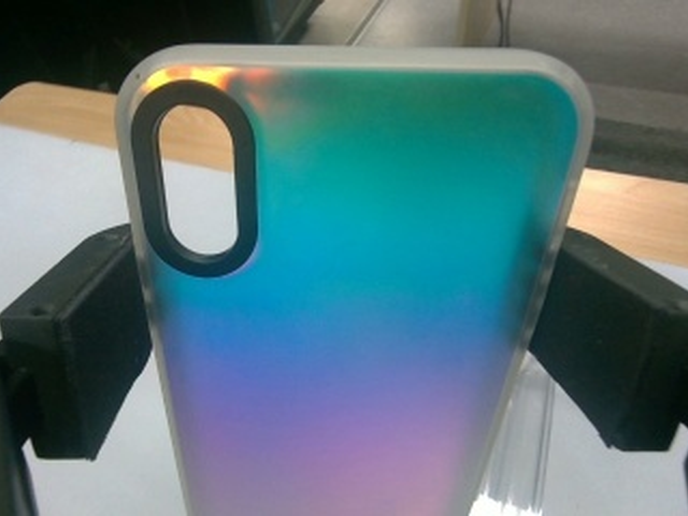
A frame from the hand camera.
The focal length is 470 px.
est. distance pixel (x=164, y=145) to the phone case at pixel (x=362, y=291): 45.2 centimeters
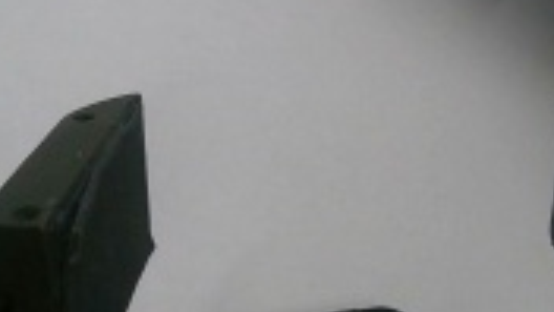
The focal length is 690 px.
est. distance pixel (x=225, y=209) to pixel (x=237, y=282): 2.4 centimeters
